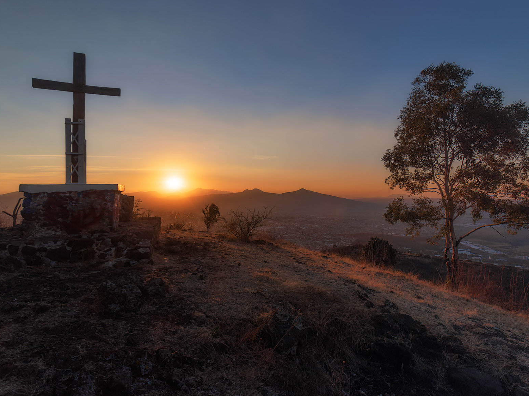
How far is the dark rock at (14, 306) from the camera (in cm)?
336.9
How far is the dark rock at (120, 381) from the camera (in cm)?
248.6
